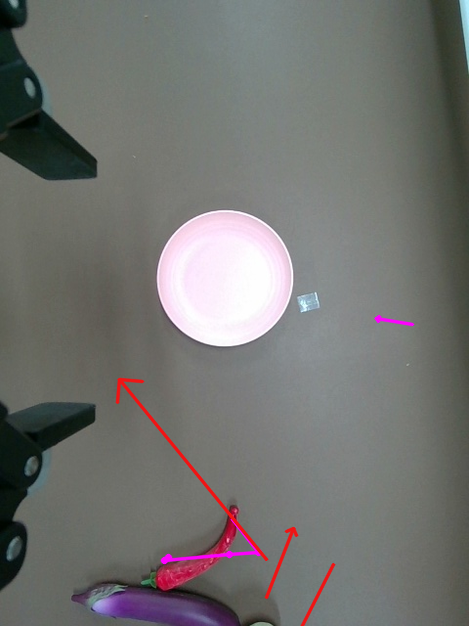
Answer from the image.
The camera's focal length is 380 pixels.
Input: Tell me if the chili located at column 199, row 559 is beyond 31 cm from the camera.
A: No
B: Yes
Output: B: Yes
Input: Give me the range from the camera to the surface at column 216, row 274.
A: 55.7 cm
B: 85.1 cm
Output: A: 55.7 cm
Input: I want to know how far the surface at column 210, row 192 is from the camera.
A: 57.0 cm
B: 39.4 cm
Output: A: 57.0 cm
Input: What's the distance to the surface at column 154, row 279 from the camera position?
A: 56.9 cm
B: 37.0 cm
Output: A: 56.9 cm
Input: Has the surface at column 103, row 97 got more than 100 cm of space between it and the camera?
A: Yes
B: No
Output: B: No
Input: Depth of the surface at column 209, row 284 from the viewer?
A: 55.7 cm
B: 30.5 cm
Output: A: 55.7 cm
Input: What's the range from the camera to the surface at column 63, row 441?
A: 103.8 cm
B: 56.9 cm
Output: B: 56.9 cm
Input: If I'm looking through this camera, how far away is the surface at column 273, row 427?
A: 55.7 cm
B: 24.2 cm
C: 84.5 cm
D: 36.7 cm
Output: A: 55.7 cm
